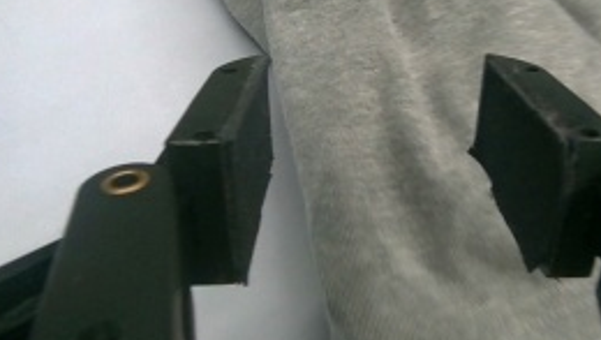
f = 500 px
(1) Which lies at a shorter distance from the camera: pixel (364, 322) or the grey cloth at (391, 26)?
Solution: Pixel (364, 322) is closest.
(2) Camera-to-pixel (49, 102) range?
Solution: Around 17.2 centimeters.
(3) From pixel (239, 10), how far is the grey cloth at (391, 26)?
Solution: Approximately 6.0 centimeters.
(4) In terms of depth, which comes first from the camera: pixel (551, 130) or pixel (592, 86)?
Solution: I'd say pixel (551, 130).
